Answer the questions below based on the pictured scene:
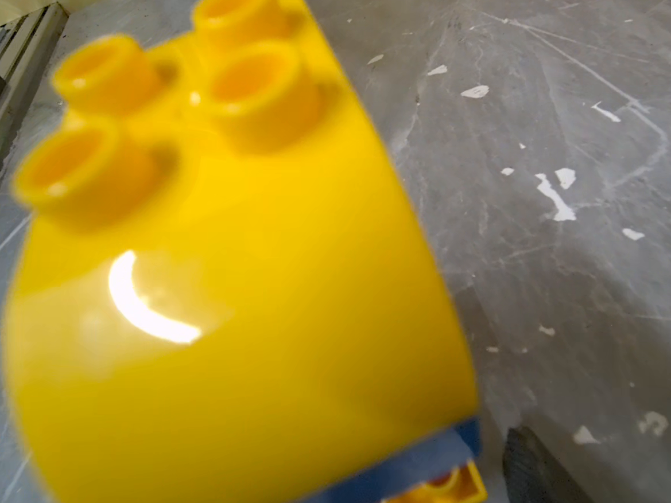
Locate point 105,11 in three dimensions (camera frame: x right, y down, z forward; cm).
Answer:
(-26.9, -26.6, 46.6)

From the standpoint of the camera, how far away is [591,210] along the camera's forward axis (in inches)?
5.31

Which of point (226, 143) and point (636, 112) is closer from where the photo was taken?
point (226, 143)

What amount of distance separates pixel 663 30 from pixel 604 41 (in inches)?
1.09

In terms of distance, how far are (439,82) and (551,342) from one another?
0.143m

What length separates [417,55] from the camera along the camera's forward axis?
224 millimetres

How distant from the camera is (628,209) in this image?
13.1 centimetres

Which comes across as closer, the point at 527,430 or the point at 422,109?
the point at 527,430

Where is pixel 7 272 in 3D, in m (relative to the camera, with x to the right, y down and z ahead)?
(-0.163, 0.009, 0.209)

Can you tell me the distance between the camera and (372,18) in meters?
0.265

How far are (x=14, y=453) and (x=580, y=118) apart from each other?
0.822 feet

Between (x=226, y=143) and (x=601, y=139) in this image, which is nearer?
(x=226, y=143)

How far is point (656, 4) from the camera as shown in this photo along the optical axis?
0.189m

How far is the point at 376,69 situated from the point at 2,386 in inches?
8.90

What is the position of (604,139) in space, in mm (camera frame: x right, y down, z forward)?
(112, -44, 151)

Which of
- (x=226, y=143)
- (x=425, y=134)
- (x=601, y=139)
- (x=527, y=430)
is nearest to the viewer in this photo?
(x=226, y=143)

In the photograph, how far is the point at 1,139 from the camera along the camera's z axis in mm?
297

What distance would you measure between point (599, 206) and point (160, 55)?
0.477ft

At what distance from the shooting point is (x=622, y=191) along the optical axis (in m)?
0.135

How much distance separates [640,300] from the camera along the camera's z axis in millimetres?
114

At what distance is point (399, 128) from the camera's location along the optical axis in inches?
7.53

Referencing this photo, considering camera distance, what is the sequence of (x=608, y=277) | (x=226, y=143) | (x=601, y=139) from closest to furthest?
(x=226, y=143) → (x=608, y=277) → (x=601, y=139)
